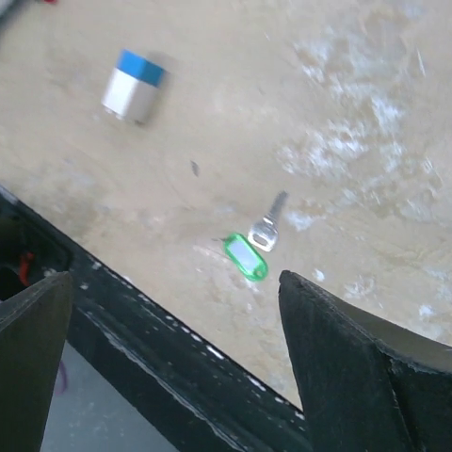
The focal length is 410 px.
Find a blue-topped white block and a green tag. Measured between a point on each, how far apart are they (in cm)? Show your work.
Blue-topped white block: at (137, 77), depth ~ 38.9 cm
Green tag: at (239, 250), depth ~ 36.7 cm
Gap across the image ~ 18.8 cm
Depth gap = 38.9 - 36.7 = 2.2 cm
Distance = sqrt(gap across the image**2 + depth gap**2) = sqrt(18.8**2 + 2.2**2) = 18.9 cm
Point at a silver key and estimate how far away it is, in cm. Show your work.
Location: (264, 233)
Edges: (257, 247), (285, 191)
Size in pixels = sqrt((285 - 257)**2 + (247 - 191)**2) = 63 px
Real size ~ 5.3 cm
Depth = focal length * real size / size in pixels = 410 * 5.3 / 63 = 34.5 cm
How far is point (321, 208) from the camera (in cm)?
32.7
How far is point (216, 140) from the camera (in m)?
0.380
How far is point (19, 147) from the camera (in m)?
0.550
